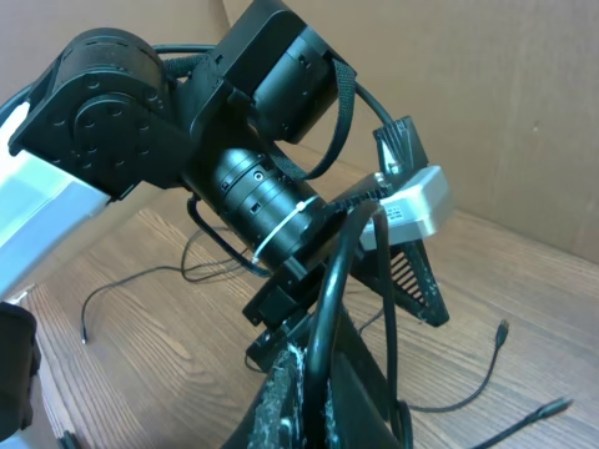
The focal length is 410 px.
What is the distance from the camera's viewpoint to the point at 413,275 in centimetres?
27.8

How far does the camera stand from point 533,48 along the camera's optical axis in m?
0.506

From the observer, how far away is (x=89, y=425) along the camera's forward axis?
0.682 meters

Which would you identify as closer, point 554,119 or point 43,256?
point 43,256

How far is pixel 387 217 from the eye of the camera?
0.198 m

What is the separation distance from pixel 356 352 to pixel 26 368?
27.6 centimetres

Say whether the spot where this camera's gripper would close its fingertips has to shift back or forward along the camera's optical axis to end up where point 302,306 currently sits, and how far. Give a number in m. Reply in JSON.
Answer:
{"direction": "forward", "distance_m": 0.136}

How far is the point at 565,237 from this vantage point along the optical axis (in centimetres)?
65.4

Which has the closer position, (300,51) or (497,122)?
(300,51)

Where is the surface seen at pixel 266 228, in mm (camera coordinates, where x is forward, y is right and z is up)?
(237, -19, -3)

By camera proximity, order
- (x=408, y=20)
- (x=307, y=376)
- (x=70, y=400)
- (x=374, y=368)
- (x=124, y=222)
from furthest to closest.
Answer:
(x=124, y=222) > (x=70, y=400) > (x=408, y=20) > (x=374, y=368) > (x=307, y=376)

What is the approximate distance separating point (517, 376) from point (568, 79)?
41.2 cm

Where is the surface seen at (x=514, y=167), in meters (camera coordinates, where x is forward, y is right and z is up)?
(0.642, 0.354, 0.093)

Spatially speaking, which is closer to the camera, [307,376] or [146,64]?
[307,376]

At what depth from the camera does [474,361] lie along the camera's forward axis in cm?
58.7

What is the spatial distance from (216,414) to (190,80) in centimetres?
55.5

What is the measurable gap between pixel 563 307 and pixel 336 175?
1.773 ft

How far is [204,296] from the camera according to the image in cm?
81.0

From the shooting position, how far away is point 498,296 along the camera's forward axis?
64.7 cm

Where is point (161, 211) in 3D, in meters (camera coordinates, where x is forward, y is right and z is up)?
(1.031, -0.342, 0.033)

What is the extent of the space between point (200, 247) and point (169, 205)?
0.672ft

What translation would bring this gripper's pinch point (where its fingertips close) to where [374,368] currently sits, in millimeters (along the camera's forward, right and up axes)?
(113, 34, -40)

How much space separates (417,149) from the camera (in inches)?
8.25

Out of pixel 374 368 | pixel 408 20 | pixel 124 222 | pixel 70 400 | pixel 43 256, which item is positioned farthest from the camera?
pixel 124 222

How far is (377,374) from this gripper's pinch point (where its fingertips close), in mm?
127

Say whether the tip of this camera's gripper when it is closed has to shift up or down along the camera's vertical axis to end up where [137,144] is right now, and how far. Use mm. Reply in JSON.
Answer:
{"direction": "up", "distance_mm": 75}

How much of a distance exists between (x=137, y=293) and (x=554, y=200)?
80.2 centimetres
